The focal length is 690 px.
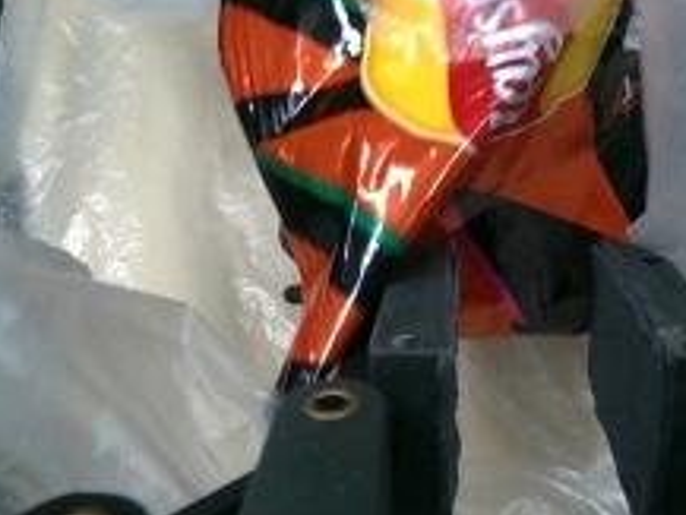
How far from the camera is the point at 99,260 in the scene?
199 mm

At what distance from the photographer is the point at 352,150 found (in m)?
0.096

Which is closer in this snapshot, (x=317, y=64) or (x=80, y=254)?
(x=317, y=64)

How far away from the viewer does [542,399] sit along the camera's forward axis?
6.22 inches

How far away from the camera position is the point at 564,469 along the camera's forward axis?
0.153 metres

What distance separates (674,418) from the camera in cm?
6.9

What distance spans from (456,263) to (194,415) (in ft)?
0.329

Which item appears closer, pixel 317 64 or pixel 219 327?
pixel 317 64

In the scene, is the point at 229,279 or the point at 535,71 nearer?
the point at 535,71

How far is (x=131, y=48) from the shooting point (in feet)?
0.790

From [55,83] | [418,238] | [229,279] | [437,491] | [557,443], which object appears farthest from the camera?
[55,83]

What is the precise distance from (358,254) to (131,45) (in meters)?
0.178

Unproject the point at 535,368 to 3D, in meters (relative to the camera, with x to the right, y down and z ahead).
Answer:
(0.046, 0.027, 0.160)

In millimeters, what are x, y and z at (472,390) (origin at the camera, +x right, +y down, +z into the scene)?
(31, 32, 162)

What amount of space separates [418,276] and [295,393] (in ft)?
0.084

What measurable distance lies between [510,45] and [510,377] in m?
0.094

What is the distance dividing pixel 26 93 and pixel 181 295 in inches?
3.83

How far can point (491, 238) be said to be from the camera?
109 mm

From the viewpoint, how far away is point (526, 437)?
0.157 metres

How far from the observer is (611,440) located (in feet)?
0.279

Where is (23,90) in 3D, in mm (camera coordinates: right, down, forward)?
(-100, -54, 237)

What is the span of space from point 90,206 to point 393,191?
140 millimetres

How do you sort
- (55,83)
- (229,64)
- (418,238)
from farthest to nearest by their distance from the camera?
(55,83) → (229,64) → (418,238)
